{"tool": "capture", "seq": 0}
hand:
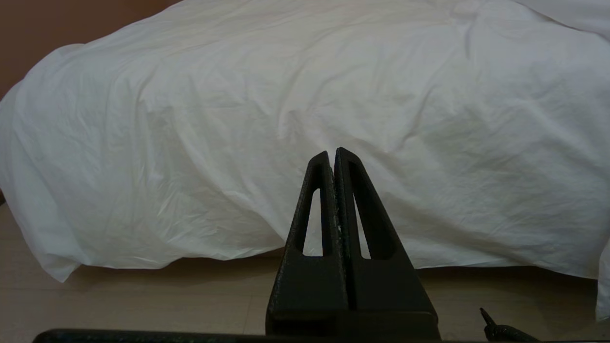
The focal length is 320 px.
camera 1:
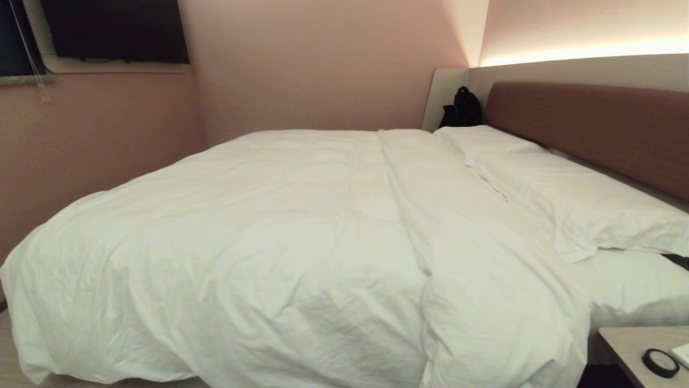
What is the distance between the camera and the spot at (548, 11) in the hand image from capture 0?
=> 25.3 in.
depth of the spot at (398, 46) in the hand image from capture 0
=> 23.1 in.
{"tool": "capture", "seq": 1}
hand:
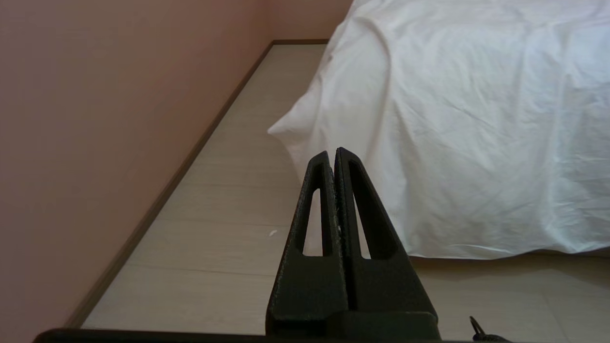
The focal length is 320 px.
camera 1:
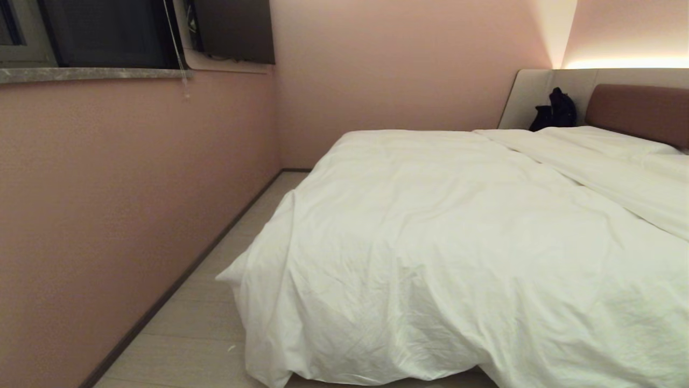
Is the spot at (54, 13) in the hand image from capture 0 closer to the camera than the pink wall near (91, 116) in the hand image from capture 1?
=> No.
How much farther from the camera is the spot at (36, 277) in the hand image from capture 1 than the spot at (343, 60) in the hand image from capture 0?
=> 4.4 in.
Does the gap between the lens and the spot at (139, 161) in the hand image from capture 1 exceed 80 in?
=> No.
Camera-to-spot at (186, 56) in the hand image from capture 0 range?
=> 25.2 in.
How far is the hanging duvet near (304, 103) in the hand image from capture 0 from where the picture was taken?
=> 22.3 in.
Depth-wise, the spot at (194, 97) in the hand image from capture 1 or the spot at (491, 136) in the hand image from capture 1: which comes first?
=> The spot at (491, 136) in the hand image from capture 1.
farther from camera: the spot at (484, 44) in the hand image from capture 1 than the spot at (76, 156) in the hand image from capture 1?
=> No.
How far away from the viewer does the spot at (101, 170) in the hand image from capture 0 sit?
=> 25.3 in.
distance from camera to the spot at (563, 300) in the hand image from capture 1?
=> 31.1 in.
